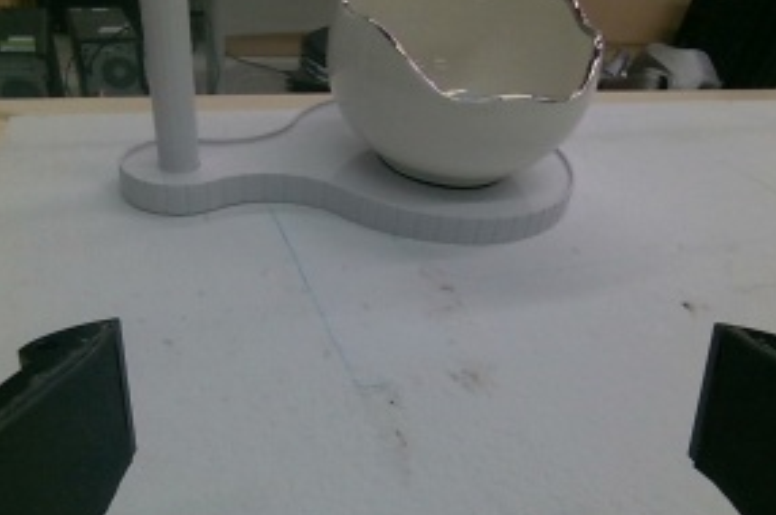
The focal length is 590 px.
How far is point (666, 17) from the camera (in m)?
3.014
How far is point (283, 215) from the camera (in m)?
0.293
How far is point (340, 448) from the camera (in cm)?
18.6
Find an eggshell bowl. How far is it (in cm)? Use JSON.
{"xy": [462, 60], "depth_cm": 34.6}
